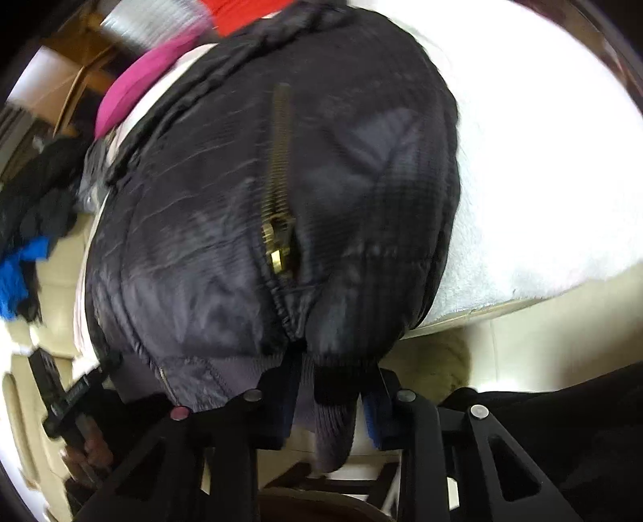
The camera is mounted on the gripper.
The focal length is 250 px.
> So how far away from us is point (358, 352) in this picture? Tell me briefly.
Point (358, 352) sits 8.5 cm from the camera.
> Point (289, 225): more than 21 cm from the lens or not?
no
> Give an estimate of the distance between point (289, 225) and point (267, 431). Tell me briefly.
The real-world distance between point (289, 225) and point (267, 431) is approximately 7.5 cm.
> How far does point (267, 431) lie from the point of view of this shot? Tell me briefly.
Measured from the camera, point (267, 431) is 6.5 cm away.
